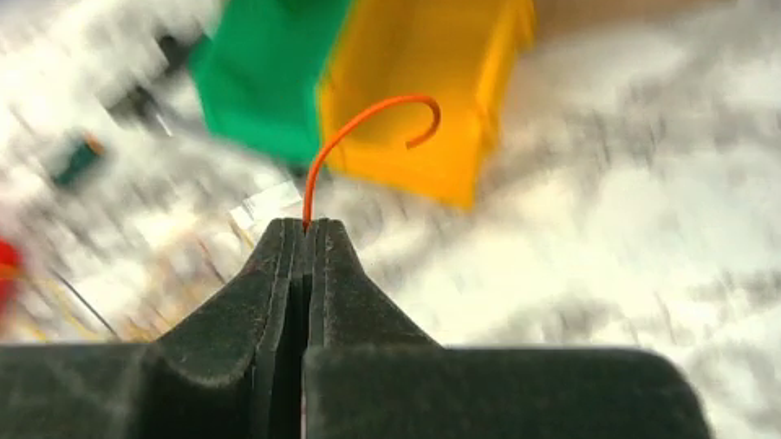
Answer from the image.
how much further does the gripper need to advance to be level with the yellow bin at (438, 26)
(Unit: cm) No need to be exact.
34

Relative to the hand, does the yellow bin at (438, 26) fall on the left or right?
right

